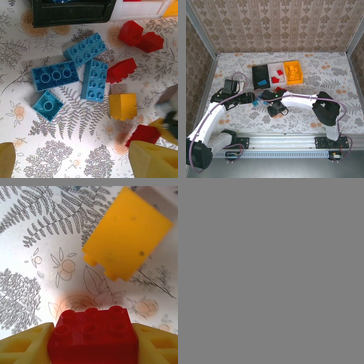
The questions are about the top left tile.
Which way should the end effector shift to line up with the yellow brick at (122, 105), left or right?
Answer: Right.
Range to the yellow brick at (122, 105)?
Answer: Roughly 9.4 in.
